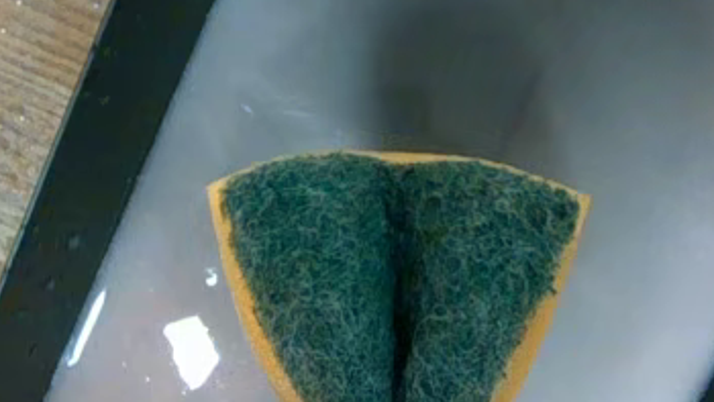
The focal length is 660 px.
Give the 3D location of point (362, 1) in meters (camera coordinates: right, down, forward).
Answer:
(0.002, -0.052, 0.175)

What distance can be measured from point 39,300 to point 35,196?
0.032 m

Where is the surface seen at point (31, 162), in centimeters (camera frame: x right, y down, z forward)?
(-8.8, -1.0, 18.3)

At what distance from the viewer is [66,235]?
0.160 meters

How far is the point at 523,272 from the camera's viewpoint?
0.094 meters

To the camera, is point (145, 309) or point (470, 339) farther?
point (145, 309)

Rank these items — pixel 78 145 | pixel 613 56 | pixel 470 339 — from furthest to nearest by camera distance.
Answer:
pixel 613 56 > pixel 78 145 > pixel 470 339

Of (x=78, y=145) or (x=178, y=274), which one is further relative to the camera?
(x=178, y=274)

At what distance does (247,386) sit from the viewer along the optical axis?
7.38 inches

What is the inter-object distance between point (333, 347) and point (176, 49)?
107 mm

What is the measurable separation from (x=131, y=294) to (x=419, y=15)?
4.28 inches

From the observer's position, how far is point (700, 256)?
180 millimetres

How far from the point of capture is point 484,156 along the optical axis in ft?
0.587

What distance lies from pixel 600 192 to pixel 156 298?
126 millimetres

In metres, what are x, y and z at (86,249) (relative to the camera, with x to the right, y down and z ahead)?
(-0.069, 0.013, 0.171)

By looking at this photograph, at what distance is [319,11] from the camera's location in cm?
17.6

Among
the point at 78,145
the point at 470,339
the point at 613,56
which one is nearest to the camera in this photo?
the point at 470,339

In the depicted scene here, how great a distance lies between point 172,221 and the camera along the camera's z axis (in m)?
0.182

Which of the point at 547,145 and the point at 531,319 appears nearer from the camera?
the point at 531,319

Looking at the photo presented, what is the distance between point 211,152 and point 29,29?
5.7 cm

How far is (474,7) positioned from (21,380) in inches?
5.96

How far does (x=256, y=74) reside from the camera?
178mm

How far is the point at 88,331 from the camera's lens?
0.610ft
